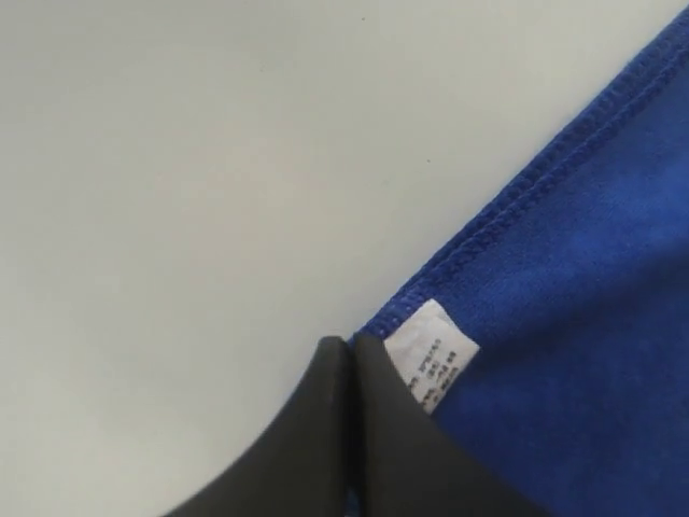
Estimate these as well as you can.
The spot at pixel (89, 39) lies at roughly 173 mm from the camera.
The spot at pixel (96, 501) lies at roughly 158 mm from the camera.
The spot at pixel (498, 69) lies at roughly 179 mm from the camera.
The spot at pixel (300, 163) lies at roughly 178 mm from the camera.
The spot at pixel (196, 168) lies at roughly 174 mm from the camera.
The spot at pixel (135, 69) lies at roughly 175 mm from the camera.
